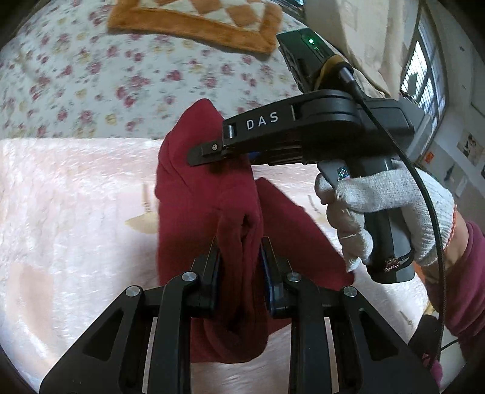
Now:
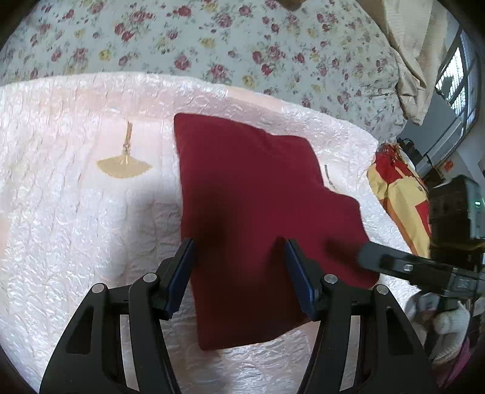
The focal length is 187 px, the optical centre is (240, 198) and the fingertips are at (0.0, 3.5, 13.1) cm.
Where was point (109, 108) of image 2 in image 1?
[124, 171]
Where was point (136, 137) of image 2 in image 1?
[153, 196]
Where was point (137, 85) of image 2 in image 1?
[148, 151]
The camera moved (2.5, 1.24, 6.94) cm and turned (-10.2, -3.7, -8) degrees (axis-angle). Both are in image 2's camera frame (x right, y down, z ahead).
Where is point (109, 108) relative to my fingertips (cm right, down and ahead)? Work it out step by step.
In image 1: (124, 171)
Lens distortion: too large to triangulate
Depth by eye ≈ 20.0 cm
Right of the camera ≈ -19.1 cm
Down from the camera ≈ -13.2 cm
From the fingertips = (right, down, depth) - fingertips = (-19.1, -13.2, 20.0) - (0.0, 3.5, 13.1) = (-19.1, -16.7, 6.9) cm
Is that point where the fingertips would close? no
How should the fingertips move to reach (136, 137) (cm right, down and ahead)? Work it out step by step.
In image 1: (153, 196)
Lens distortion: too large to triangulate
Depth by eye ≈ 22.8 cm
Right of the camera ≈ -14.8 cm
Down from the camera ≈ -8.7 cm
From the fingertips = (right, down, depth) - fingertips = (-14.8, -8.7, 22.8) - (0.0, 3.5, 13.1) = (-14.8, -12.2, 9.7) cm
Is that point where the fingertips would close? no
